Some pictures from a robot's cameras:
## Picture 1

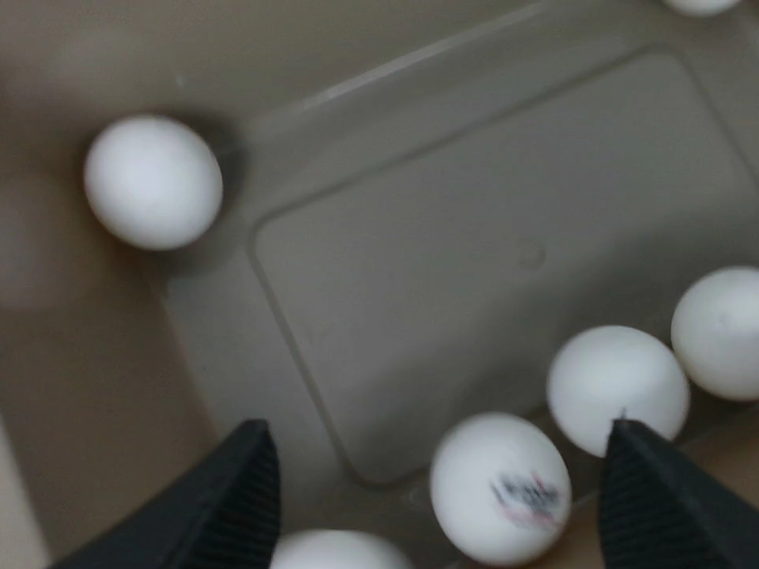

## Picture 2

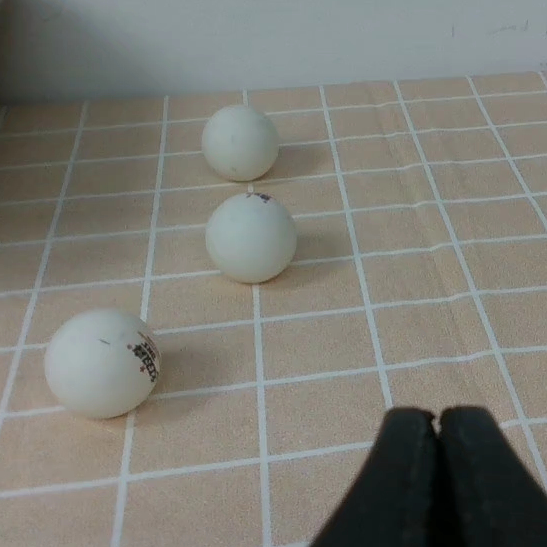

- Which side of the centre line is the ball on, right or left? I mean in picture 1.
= right
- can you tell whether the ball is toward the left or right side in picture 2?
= left
